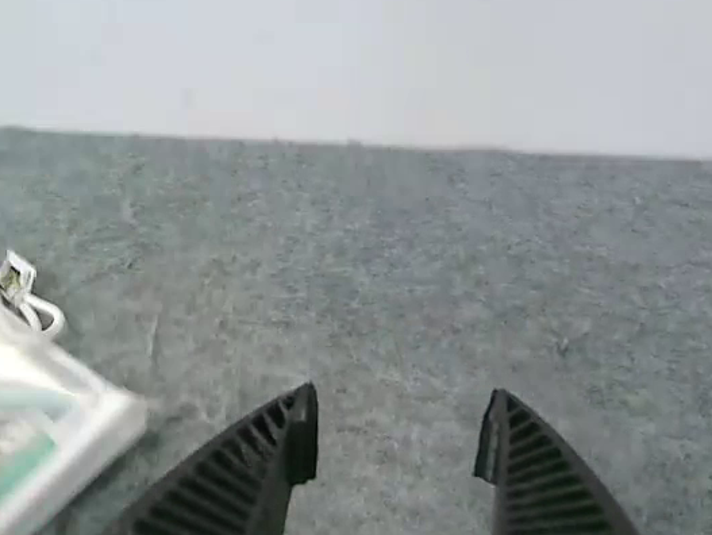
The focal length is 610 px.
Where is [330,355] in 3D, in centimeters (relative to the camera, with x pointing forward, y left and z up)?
(34.5, 1.5, -5.0)

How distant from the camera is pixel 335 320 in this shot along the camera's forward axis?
36.6 cm

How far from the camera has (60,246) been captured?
420 millimetres

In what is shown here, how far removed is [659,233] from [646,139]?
0.110 m

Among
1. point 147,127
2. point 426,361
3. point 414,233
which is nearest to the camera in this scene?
point 426,361

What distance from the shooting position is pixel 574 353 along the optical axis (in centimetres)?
34.8

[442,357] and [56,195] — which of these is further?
[56,195]

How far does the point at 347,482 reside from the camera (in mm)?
286

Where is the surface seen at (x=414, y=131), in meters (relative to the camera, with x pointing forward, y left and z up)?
(0.520, -0.049, 0.115)

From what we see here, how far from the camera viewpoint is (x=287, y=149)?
1.693ft

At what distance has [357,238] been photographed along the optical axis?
427 millimetres

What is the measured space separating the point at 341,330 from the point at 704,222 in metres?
0.284

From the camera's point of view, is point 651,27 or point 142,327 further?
point 651,27

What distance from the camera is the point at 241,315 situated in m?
0.369

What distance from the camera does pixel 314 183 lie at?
0.478m

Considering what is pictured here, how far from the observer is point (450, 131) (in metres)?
0.517

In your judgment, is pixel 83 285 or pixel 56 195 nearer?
pixel 83 285

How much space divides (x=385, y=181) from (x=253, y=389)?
0.717 ft

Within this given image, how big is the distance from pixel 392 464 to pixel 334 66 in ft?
1.066

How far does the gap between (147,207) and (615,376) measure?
0.337m

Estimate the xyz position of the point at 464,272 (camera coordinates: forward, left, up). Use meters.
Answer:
(0.400, -0.072, -0.003)

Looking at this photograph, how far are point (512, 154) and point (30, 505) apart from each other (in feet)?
1.365

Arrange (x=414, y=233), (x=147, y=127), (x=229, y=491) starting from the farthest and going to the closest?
(x=147, y=127) → (x=414, y=233) → (x=229, y=491)
